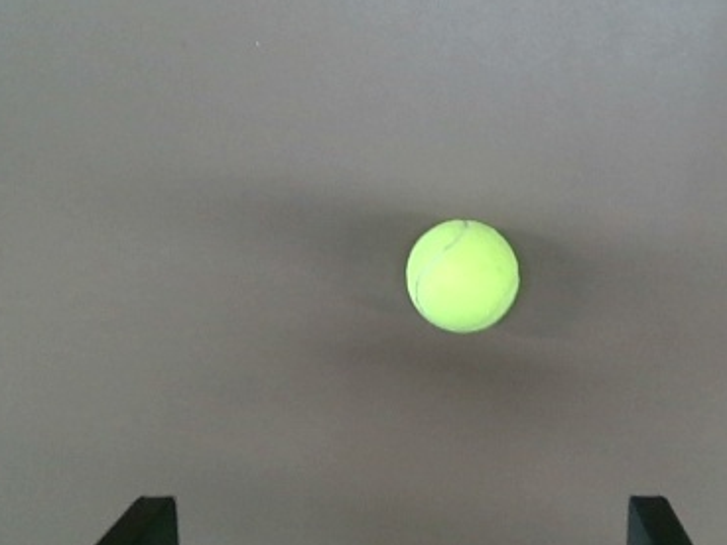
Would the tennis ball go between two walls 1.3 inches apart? no
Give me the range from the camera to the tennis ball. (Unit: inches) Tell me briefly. Around 16.9 inches.
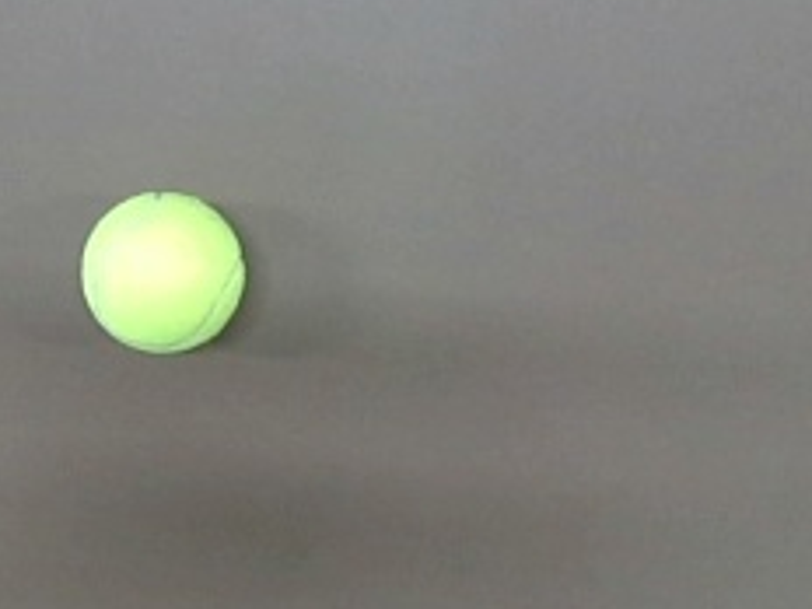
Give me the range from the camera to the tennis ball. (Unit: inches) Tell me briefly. Around 21.1 inches.
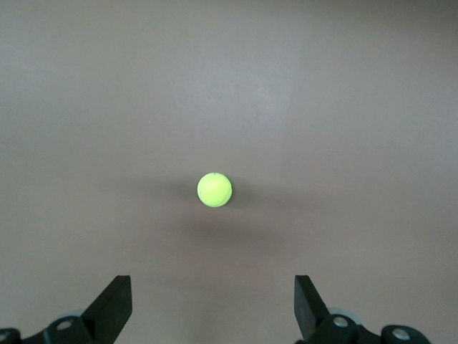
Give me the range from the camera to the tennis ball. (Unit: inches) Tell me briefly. Around 20.3 inches.
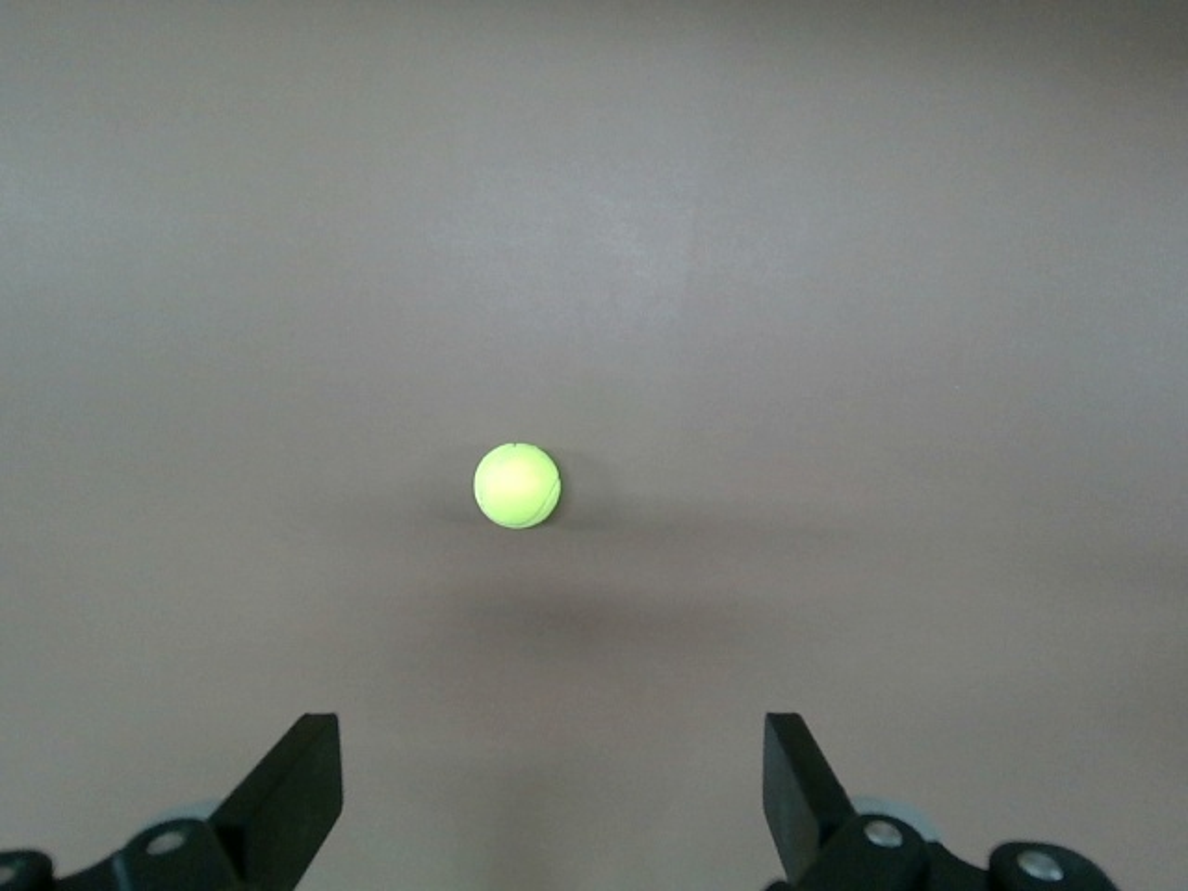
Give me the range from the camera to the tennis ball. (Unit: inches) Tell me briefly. Around 21.0 inches.
